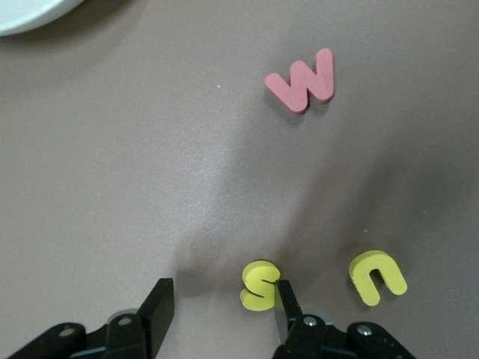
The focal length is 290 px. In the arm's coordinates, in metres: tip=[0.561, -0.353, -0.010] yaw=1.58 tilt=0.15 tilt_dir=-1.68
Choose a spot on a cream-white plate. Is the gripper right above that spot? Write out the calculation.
Cream-white plate: at (20, 15)
Going straight down, the gripper lands at: (223, 292)
Offset right in the picture: about -0.103 m
Offset up in the picture: about 0.152 m
Picture right, in the arm's axes = (cos(yaw), sin(yaw)) = (cos(1.58), sin(1.58)) = (-0.009, 1.000)
Picture up, in the arm's axes = (-sin(yaw), cos(yaw)) = (-1.000, -0.009)
Move = offset right * picture right + offset up * picture up = -0.103 * (-0.009, 1.000) + 0.152 * (-1.000, -0.009) = (-0.151, -0.104) m
Goal = tip + move = (0.561, -0.353) + (-0.151, -0.104) = (0.410, -0.457) m
Length of the move = sqrt((-0.151)^2 + (-0.104)^2) = 0.183 m
Lined up (within 0.02 m)? 0.183 >= 0.02, so no
